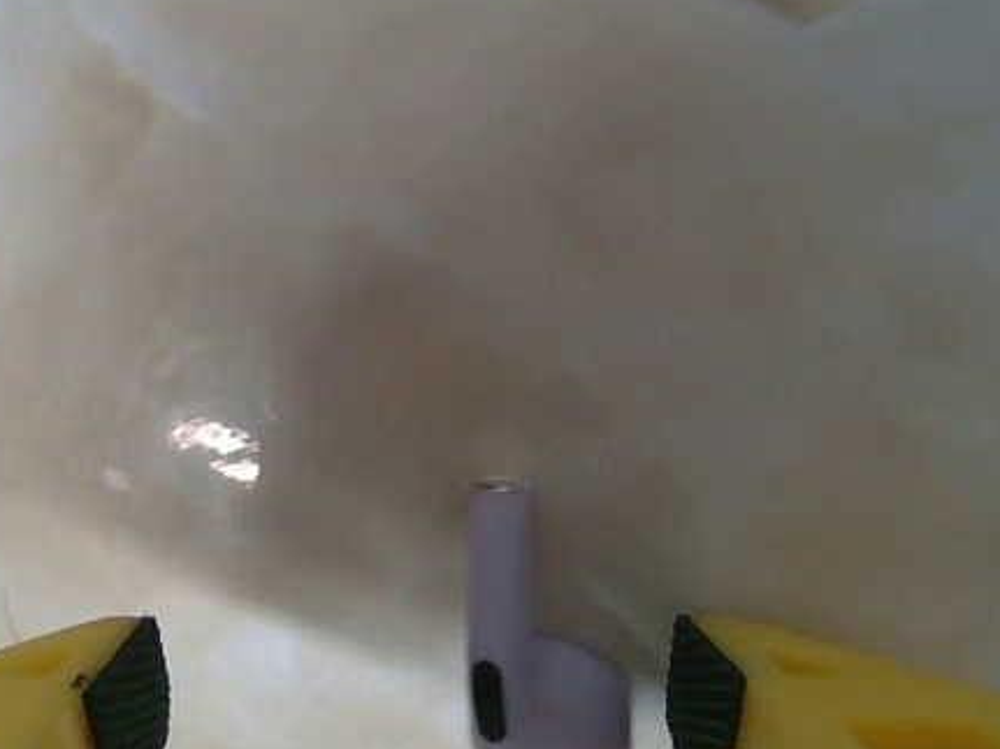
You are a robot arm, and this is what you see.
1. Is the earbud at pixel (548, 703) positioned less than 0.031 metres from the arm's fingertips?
Yes
